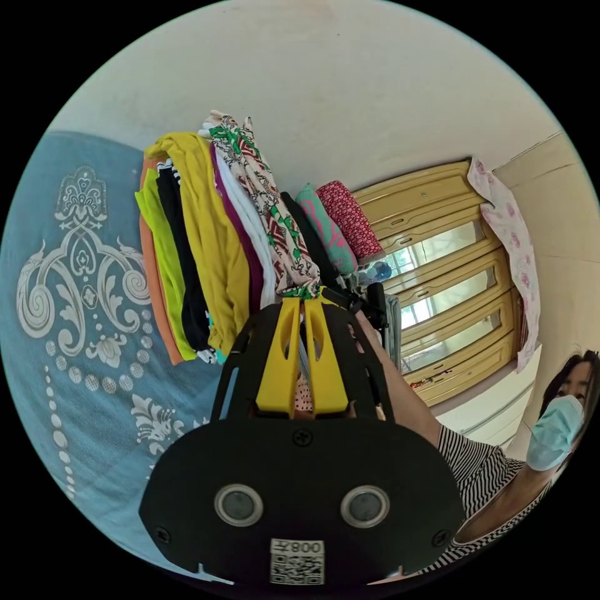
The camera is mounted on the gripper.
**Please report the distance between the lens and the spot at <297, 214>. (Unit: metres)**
It's roughly 0.617 metres from the lens.

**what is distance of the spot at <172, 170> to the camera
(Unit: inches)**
About 7.1 inches.

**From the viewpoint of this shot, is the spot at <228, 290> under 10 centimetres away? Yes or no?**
no

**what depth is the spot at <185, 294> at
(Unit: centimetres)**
Roughly 20.3 centimetres.

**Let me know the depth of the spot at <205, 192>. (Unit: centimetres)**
Estimated at 15.6 centimetres.

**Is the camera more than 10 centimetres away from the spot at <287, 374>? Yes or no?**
no

